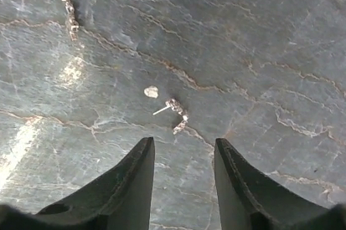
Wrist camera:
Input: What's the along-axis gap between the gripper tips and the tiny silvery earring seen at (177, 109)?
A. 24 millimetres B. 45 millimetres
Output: A.
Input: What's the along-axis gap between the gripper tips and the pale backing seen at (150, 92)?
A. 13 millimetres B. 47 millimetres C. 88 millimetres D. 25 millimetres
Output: D.
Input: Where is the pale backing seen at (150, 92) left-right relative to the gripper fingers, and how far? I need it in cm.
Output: Left: 1.7 centimetres
